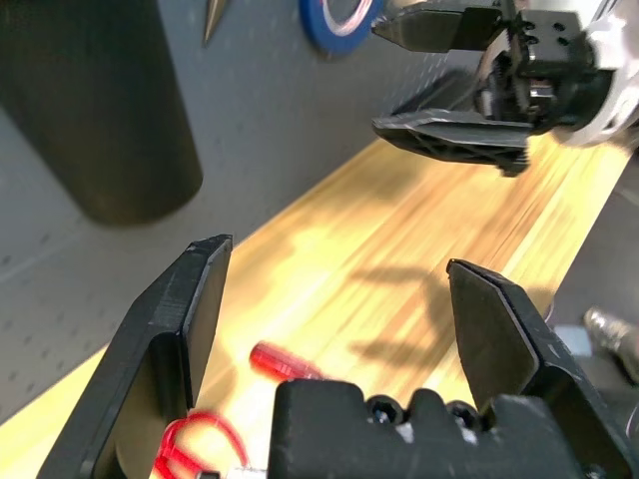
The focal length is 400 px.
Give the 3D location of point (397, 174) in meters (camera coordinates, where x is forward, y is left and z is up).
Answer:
(0.500, -0.103, 0.085)

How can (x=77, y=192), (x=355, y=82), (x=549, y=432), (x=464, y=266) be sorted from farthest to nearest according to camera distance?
1. (x=355, y=82)
2. (x=77, y=192)
3. (x=464, y=266)
4. (x=549, y=432)

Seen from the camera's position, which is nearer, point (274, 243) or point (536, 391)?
point (536, 391)

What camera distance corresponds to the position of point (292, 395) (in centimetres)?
6.3

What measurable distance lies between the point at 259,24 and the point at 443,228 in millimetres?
274

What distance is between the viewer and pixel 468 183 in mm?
477

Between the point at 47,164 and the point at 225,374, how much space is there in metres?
0.216

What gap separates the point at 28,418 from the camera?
11.94 inches

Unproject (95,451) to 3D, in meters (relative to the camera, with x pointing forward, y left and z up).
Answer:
(0.058, 0.033, -0.031)

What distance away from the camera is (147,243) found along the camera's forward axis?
1.024 feet

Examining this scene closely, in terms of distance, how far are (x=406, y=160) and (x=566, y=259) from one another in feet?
0.721

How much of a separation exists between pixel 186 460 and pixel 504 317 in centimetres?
29.7

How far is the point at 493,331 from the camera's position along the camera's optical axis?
0.097 metres

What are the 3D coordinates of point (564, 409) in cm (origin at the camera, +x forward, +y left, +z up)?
(7.6, -4.8, -3.3)

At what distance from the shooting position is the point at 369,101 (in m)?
0.471

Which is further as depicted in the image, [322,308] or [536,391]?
[322,308]

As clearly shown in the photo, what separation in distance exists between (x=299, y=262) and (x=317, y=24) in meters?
0.226

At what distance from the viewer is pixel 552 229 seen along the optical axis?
0.421 meters

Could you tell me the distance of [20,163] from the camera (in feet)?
0.723

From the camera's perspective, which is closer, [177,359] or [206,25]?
[177,359]

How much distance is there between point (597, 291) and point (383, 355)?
34.93 inches

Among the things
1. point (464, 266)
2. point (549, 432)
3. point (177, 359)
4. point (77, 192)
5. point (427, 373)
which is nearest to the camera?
point (549, 432)

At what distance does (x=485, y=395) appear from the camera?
0.096 meters
